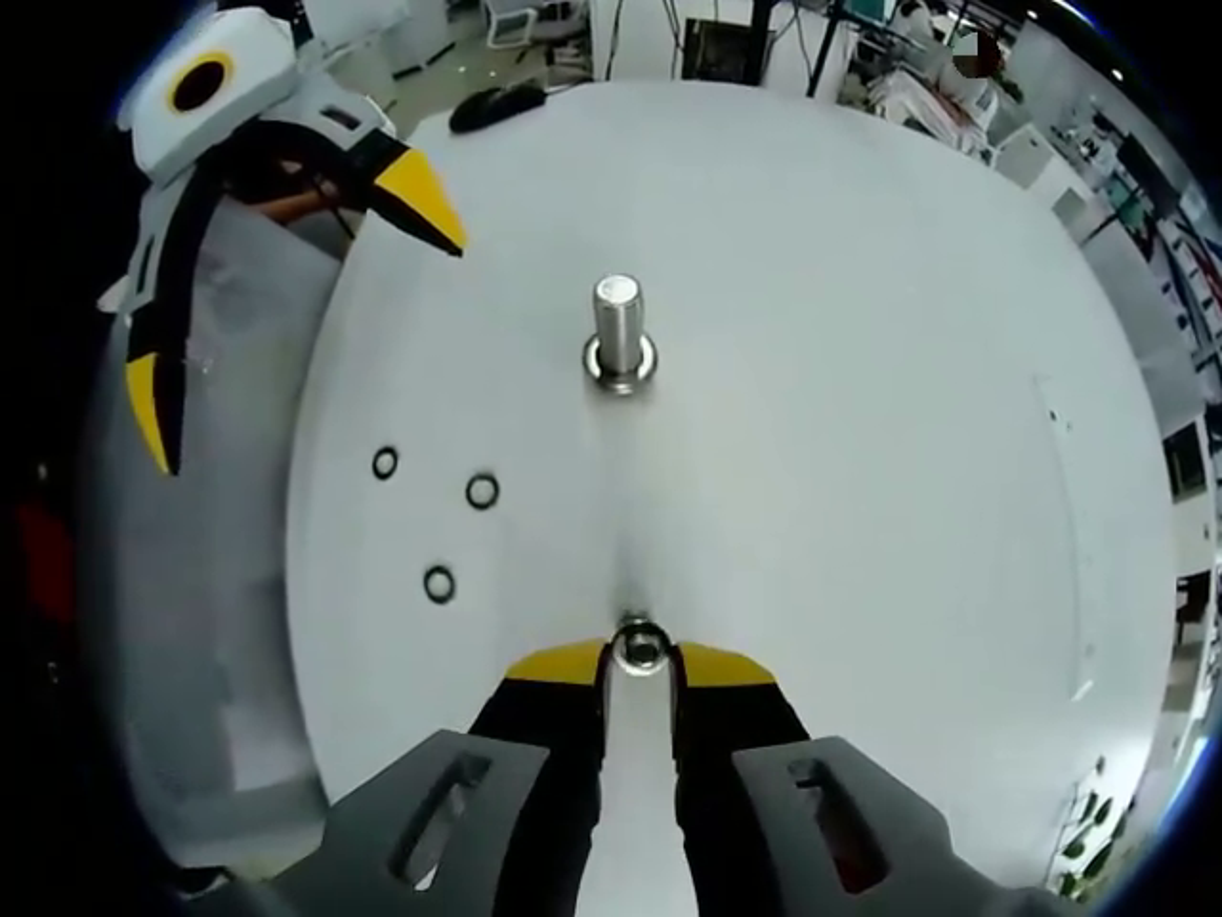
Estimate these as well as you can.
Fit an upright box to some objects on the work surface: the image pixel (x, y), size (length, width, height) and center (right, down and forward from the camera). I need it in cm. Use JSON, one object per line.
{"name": "silver metal bolt", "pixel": [619, 358], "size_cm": [3.4, 2.4, 6.5], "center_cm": [0.3, -4.9, 17.3]}

